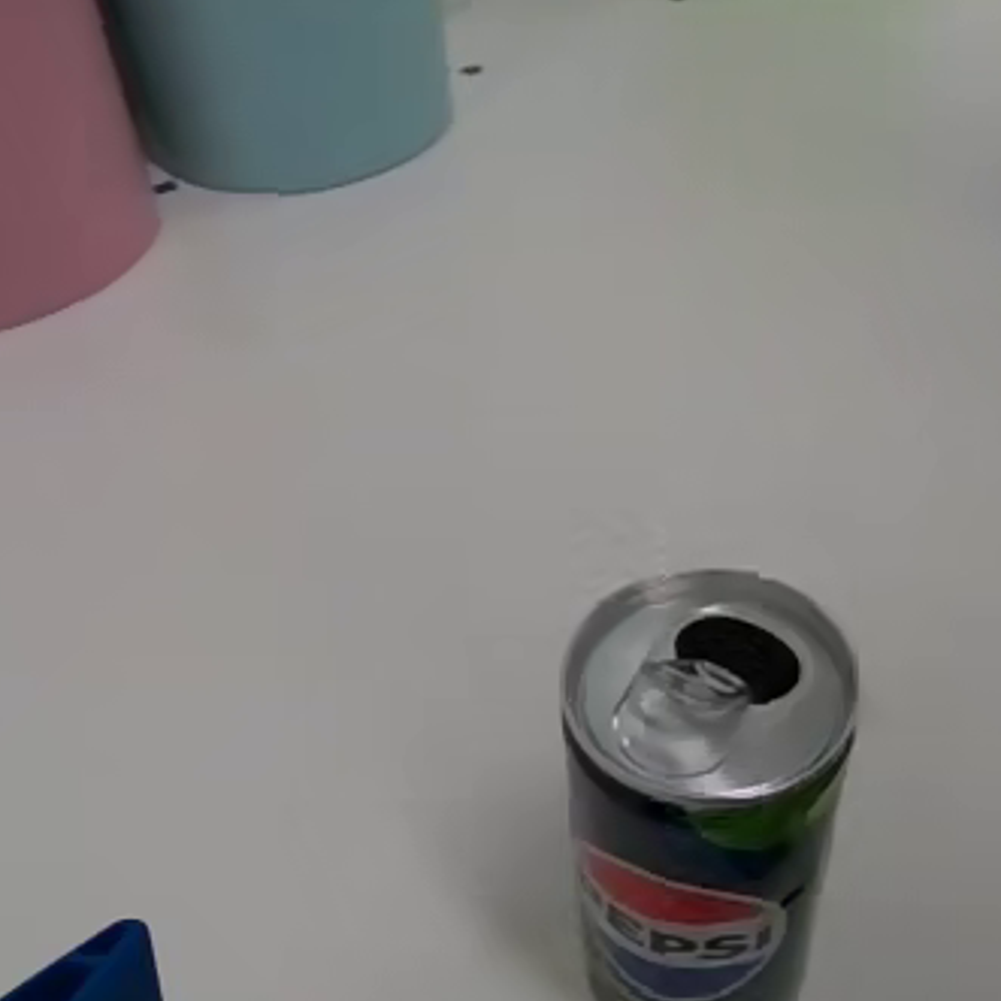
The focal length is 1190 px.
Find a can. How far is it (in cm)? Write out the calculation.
Location: (706, 757)
Opposite edges: (573, 813), (833, 813)
Span in the image = 833 - 573 = 260 px
True span ≈ 4.7 cm
Distance from the camera = focal length × true span / span in the image = 1190 × 4.7 / 260 = 21.5 cm
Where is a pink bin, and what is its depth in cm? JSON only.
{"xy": [13, 158], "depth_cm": 44.1}
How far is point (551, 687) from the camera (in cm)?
33.8
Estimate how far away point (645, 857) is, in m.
0.207
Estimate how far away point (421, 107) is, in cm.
55.7
